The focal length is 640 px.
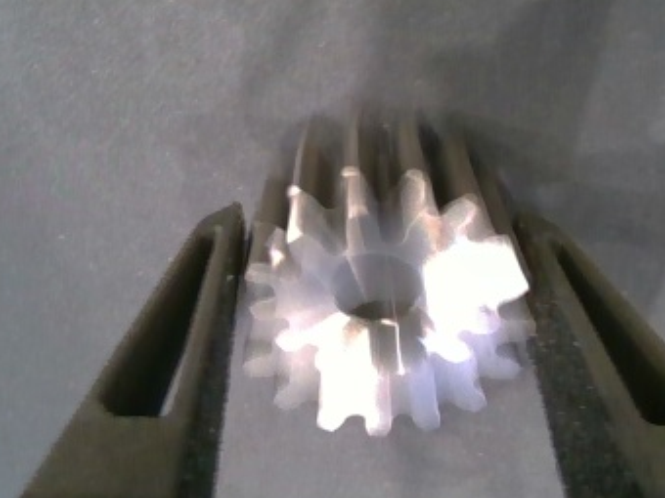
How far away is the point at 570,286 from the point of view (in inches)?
3.93

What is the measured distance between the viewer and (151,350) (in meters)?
0.087

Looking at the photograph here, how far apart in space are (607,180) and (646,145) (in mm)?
10

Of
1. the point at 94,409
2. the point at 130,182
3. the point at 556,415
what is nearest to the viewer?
the point at 94,409

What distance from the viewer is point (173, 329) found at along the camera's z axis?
0.092m

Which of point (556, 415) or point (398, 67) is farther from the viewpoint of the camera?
point (398, 67)

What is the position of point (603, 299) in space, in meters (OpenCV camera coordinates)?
(0.041, 0.008, 0.098)

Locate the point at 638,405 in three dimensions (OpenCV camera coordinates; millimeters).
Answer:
(43, 22, 88)

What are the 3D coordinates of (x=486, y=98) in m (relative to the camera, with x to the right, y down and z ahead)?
(0.030, -0.029, 0.124)

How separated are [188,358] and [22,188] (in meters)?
0.087

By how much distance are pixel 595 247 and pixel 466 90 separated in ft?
0.160

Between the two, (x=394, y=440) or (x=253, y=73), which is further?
(x=394, y=440)

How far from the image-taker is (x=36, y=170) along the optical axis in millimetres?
144

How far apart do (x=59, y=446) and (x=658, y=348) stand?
7.9cm

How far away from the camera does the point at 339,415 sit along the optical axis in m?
0.118

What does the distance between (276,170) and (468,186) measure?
0.044 meters

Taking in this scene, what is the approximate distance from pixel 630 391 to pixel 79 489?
7.3cm

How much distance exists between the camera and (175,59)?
12.5 centimetres

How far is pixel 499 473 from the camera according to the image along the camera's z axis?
0.642 ft

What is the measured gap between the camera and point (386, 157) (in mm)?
131

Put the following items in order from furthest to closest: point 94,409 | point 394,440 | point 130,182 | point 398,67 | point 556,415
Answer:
point 394,440
point 130,182
point 398,67
point 556,415
point 94,409

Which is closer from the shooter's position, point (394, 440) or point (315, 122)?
point (315, 122)

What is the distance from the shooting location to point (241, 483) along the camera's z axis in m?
0.212
